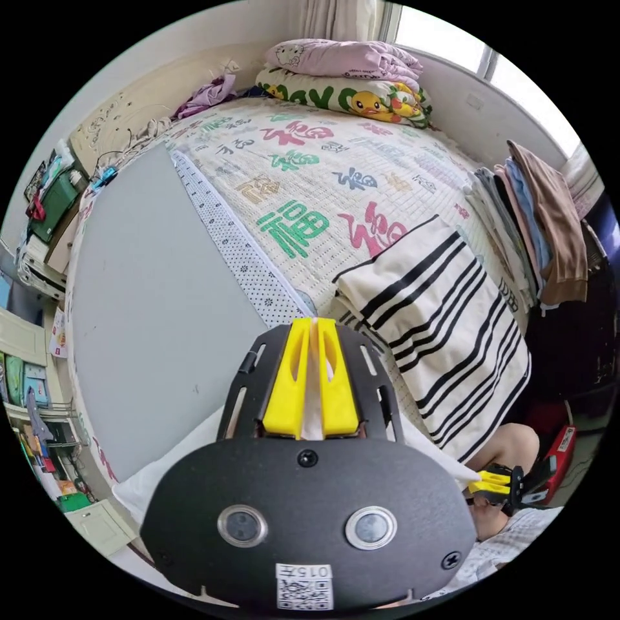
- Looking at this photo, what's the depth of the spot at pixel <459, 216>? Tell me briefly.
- Somewhere near 425 millimetres.
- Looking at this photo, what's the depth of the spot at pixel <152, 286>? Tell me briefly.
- Somewhere near 307 millimetres.
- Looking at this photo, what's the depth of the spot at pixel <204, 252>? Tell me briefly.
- Somewhere near 333 millimetres.
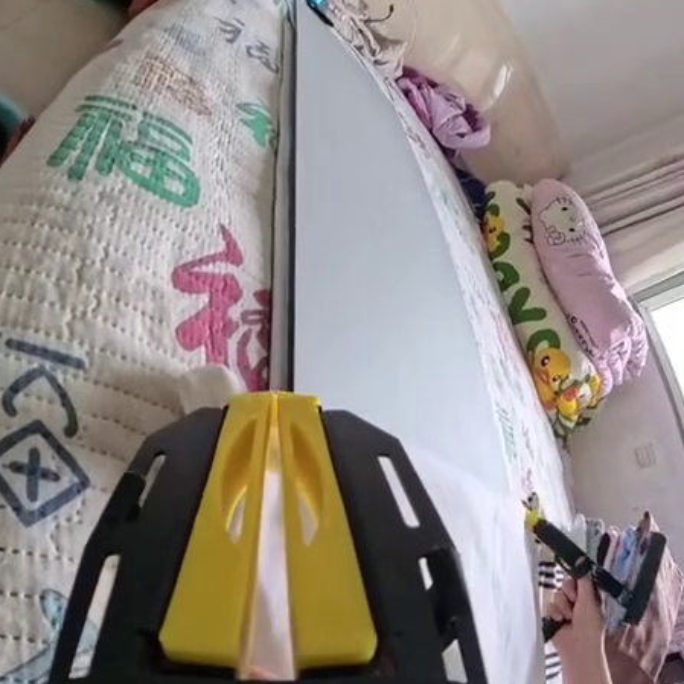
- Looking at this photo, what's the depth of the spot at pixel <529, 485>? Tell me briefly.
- Somewhere near 1050 millimetres.
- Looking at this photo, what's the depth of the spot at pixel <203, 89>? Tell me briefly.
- Somewhere near 480 millimetres.
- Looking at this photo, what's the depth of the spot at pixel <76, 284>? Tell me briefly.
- Somewhere near 223 millimetres.
